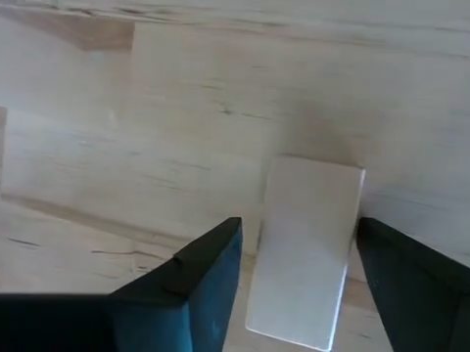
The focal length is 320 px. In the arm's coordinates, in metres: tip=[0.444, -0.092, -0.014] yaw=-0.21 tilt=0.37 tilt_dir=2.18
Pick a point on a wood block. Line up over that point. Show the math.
Wood block: at (313, 187)
Spot straight below the gripper: (307, 234)
Gap right in the image ≈ 0.003 m
Gap up in the image ≈ 0.018 m
Image right, in the arm's axes = (cos(yaw), sin(yaw)) = (cos(-0.21), sin(-0.21)) = (0.978, -0.208)
Image up, in the arm's axes = (-sin(yaw), cos(yaw)) = (0.208, 0.978)
Move = gap right · image right + gap up · image up = 0.003 · (0.978, -0.208) + 0.018 · (0.208, 0.978) = (0.007, 0.017) m
New position = tip + move = (0.444, -0.092) + (0.007, 0.017) = (0.451, -0.075) m
Distance to move = √(0.007² + 0.017²) = 0.018 m
Lined up before moving (within 0.02 m)? 0.018 < 0.02, so yes
